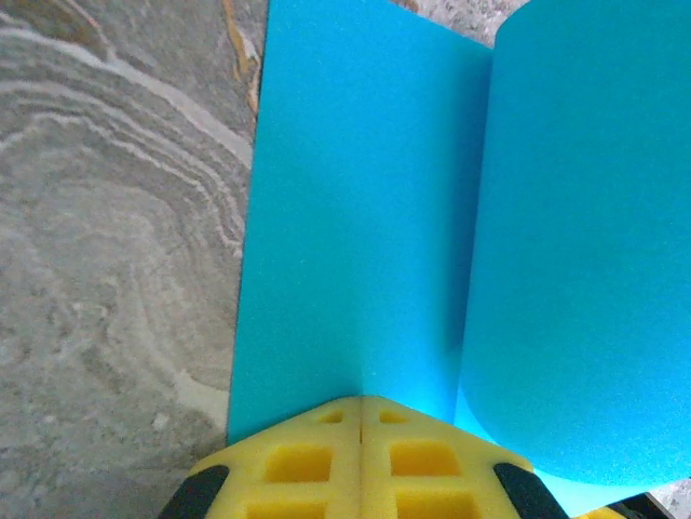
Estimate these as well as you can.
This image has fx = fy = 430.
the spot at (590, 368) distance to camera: 6 centimetres.
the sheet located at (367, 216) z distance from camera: 8 centimetres.
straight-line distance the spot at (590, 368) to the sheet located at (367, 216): 4 centimetres.
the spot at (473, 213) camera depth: 9 centimetres.
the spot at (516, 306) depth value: 7 centimetres.
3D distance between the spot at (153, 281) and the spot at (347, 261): 3 centimetres.
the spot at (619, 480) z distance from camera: 7 centimetres.
